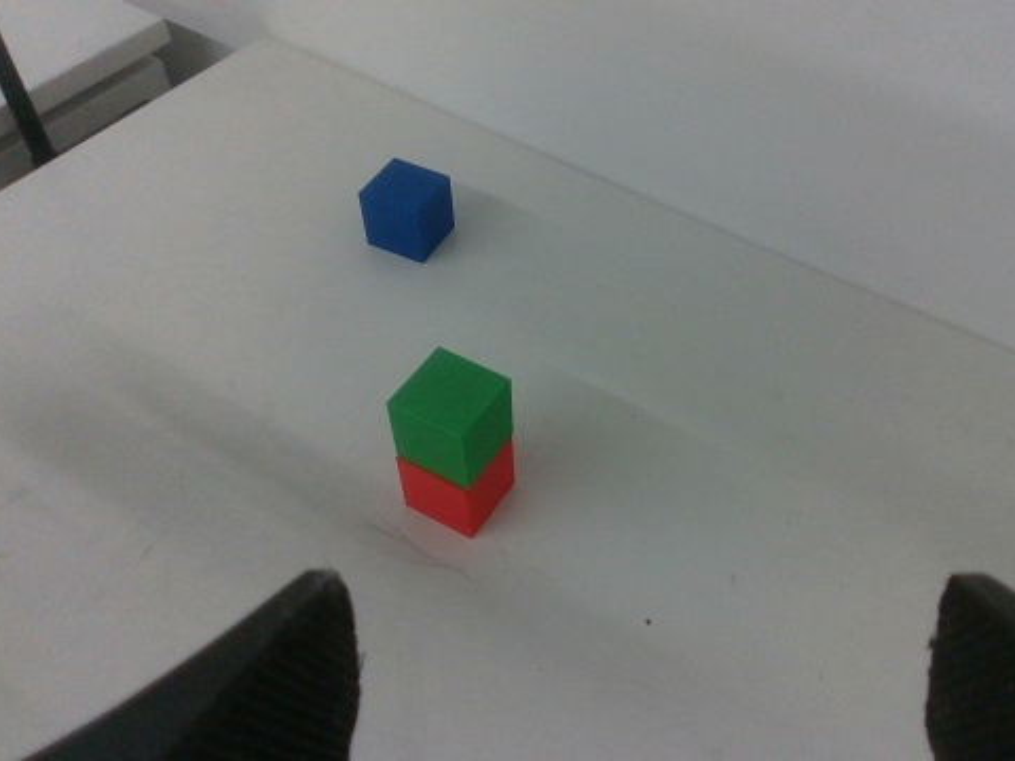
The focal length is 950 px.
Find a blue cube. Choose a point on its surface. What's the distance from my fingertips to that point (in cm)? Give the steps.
Where the fingertips would meet: pixel (650, 634), depth ≈ 11.9 cm
Blue cube: pixel (407, 193), depth ≈ 71.0 cm
Forward = object depth − fingertip depth = 71.0 − 11.9 = 59.1 cm
Right of the fingertips ≈ -14.8 cm
Down from the fingertips ≈ -17.0 cm
Distance = √(forward² + right² + down²) = √(59.1² + (-14.8)² + (-17.0)²) = 63.3 cm
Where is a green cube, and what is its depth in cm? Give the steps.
Position in the image: (449, 404)
Edge pixels: (398, 391), (504, 442)
Span in the image = √((504 − 398)² + (442 − 391)²) = 118 px
Actual span ≈ 7.1 cm
Depth = focal length × actual span ÷ span in the image = 950 × 7.1 ÷ 118 = 57.2 cm
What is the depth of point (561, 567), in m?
0.580
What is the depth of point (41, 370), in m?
0.657
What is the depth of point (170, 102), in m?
0.849
